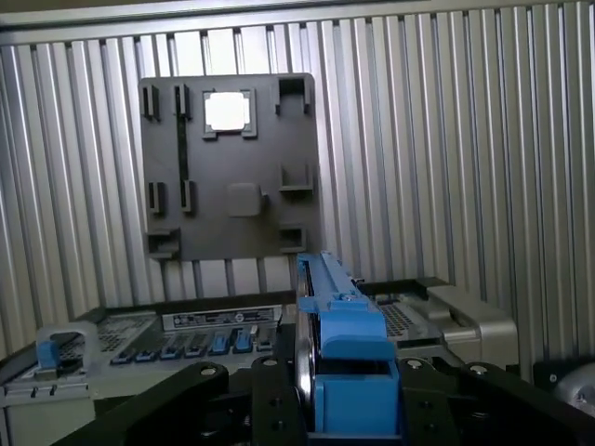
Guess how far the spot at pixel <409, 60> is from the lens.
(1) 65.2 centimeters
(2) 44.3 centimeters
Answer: 2
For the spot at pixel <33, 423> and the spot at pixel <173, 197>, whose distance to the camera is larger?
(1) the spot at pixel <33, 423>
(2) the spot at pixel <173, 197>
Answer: 2
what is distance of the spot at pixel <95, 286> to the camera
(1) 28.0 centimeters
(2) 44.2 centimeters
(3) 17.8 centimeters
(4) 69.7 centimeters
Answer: 2
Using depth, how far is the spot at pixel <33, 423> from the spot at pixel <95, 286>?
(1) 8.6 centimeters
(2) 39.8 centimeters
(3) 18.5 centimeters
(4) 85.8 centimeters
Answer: 3
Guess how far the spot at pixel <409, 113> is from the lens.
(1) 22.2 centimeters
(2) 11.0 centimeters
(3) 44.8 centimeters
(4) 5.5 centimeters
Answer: 3
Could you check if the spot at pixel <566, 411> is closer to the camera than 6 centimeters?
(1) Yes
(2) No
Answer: 2
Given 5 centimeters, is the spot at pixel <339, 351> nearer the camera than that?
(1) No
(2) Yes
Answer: 1
